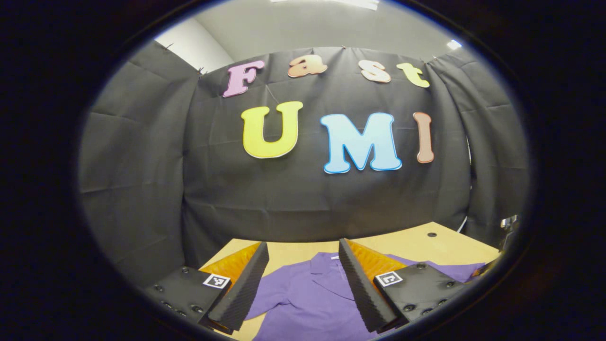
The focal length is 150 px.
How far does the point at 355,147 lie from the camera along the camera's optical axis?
2.025 feet

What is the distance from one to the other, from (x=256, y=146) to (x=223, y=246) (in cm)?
69.6

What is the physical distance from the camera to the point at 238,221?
710 mm

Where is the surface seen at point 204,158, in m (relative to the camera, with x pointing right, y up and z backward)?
(-0.577, 0.101, -0.758)

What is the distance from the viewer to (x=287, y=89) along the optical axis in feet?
2.388

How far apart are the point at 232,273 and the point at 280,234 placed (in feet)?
2.146

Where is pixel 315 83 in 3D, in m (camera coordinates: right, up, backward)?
(0.072, 0.573, -0.699)

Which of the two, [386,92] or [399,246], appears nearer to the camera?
[399,246]

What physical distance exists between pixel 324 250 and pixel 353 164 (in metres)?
0.435

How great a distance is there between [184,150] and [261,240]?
32.01 inches

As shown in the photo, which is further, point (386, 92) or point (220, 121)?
point (220, 121)

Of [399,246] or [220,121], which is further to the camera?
[220,121]

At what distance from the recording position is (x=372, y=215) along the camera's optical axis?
62.3cm

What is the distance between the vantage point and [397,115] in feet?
1.970

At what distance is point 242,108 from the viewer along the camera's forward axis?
2.475 feet

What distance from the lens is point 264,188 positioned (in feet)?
2.276

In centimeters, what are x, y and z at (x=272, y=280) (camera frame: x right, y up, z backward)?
(-9.0, -36.6, -34.8)

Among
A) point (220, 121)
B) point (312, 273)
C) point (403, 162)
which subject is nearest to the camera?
point (312, 273)

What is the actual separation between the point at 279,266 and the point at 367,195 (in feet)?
1.599

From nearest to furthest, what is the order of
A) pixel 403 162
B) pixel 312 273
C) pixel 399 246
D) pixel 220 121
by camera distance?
pixel 312 273, pixel 399 246, pixel 403 162, pixel 220 121

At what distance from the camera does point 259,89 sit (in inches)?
29.81

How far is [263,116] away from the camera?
729 millimetres

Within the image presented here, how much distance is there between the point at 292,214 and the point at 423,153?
2.390ft
